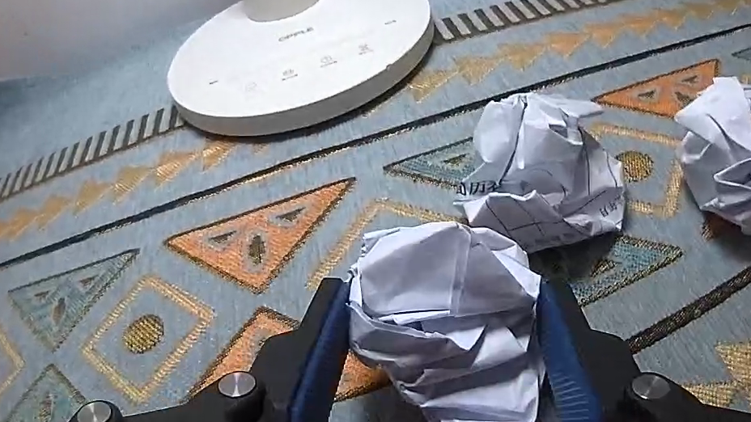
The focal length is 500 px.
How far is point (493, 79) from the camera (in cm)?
23.4
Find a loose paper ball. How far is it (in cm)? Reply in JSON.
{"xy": [737, 156], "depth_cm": 13.3}
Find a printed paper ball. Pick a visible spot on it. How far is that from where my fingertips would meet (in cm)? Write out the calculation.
Where the fingertips would meet: at (439, 291), depth ≈ 13.1 cm
Printed paper ball: at (546, 180), depth ≈ 15.1 cm
Forward = object depth - fingertip depth = 15.1 - 13.1 = 2.0 cm
Right of the fingertips ≈ 3.3 cm
Down from the fingertips ≈ -2.9 cm
Distance = √(forward² + right² + down²) = √(2.0² + 3.3² + (-2.9)²) = 4.8 cm
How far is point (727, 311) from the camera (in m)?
0.134
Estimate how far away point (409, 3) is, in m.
0.267
